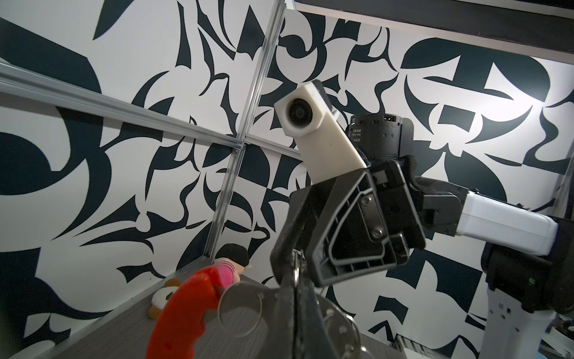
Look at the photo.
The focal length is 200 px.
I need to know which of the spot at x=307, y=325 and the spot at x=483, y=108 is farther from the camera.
the spot at x=483, y=108
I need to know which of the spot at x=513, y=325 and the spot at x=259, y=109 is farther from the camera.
the spot at x=259, y=109
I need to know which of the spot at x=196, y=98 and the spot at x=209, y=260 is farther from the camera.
the spot at x=209, y=260
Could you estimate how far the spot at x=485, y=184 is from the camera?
63.3 centimeters
